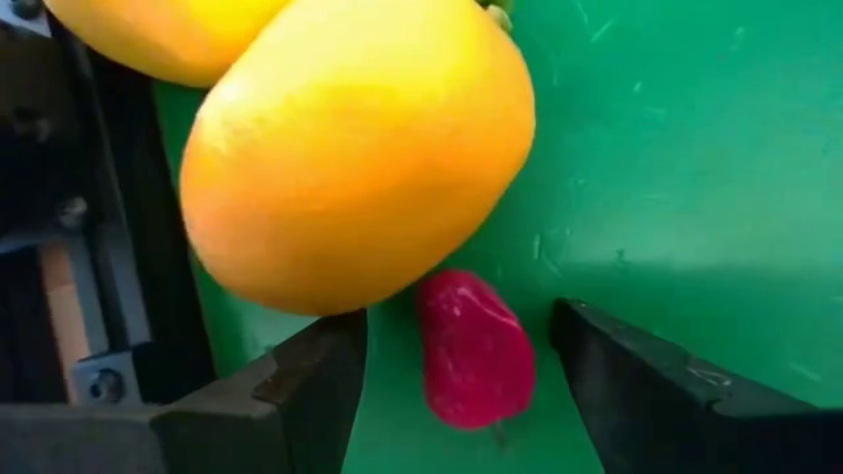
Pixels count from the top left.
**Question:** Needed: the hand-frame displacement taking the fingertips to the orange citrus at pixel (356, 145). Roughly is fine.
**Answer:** 20 mm left, 47 mm up and 35 mm back in the gripper frame.

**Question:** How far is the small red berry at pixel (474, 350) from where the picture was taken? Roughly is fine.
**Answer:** Close to 89 mm.

